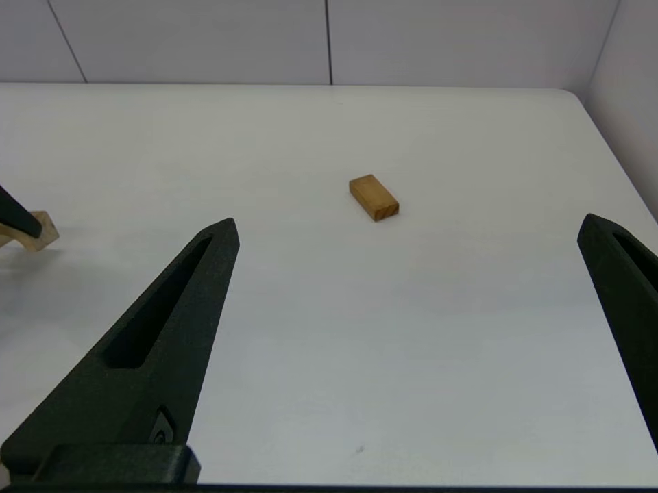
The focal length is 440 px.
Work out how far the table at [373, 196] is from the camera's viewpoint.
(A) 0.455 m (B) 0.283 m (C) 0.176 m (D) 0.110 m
A
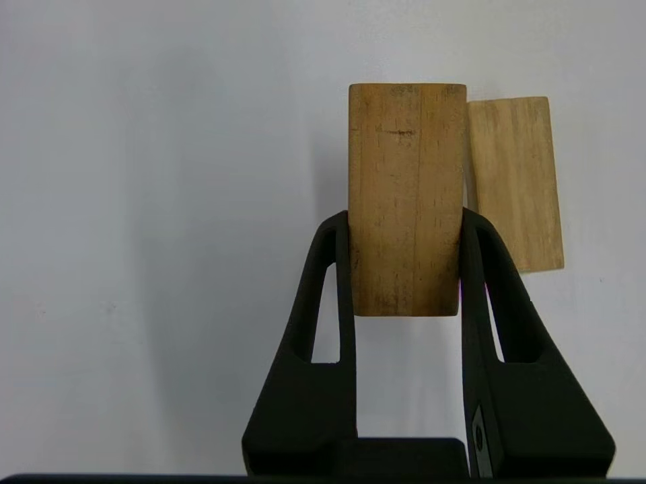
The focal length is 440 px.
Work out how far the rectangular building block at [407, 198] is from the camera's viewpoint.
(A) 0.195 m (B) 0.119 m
B
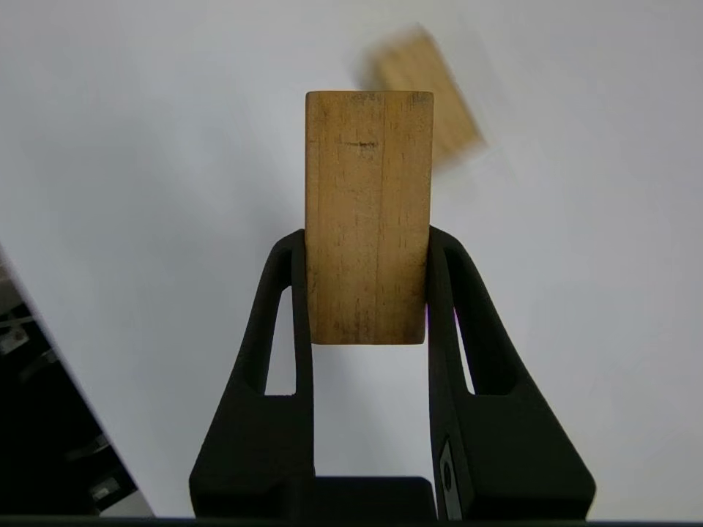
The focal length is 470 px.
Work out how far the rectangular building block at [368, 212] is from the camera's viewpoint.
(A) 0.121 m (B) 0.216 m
A
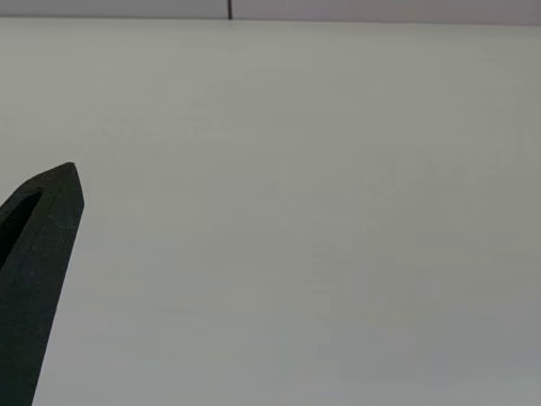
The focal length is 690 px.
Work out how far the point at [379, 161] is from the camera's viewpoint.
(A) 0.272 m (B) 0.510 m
B
